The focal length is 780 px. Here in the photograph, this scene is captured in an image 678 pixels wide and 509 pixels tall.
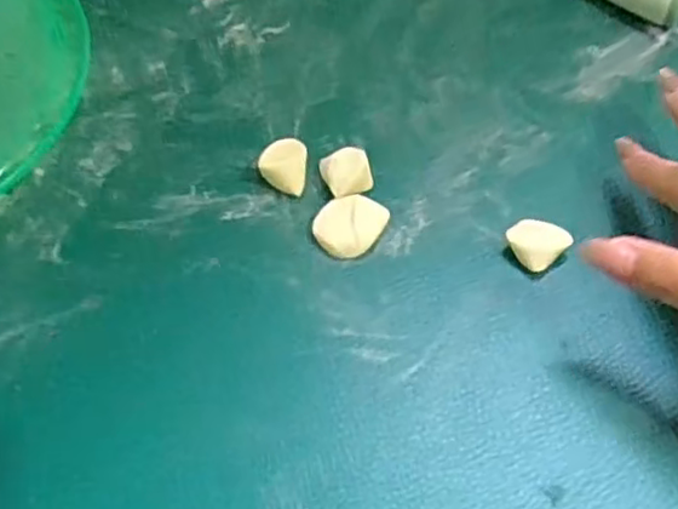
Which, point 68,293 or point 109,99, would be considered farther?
point 109,99

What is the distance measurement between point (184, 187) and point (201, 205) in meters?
0.014

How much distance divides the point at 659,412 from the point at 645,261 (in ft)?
0.255

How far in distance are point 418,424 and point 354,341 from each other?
0.046 meters

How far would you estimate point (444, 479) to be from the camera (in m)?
0.310

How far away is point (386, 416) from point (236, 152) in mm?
156

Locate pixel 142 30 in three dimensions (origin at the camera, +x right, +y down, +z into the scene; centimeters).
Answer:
(-11.1, -12.6, 44.4)

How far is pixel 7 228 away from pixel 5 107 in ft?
0.199

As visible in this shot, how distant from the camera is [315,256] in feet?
1.189

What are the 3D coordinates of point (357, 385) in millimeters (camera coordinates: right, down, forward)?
(8, 56, 332)

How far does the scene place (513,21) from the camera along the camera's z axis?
0.433 meters

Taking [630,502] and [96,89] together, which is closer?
[630,502]

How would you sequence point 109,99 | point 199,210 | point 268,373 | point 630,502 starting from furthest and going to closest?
point 109,99
point 199,210
point 268,373
point 630,502

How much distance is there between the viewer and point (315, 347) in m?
0.341

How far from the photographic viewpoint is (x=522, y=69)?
0.415 metres

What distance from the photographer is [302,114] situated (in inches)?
15.99

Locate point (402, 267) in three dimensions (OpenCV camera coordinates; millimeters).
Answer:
(29, 6, 358)

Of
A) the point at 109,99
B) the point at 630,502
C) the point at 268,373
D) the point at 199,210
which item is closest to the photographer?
the point at 630,502

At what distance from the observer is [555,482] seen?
30.8 centimetres

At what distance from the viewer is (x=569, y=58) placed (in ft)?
1.368

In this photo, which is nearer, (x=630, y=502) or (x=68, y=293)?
(x=630, y=502)

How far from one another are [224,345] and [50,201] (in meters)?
0.120

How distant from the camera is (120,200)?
38.3 centimetres
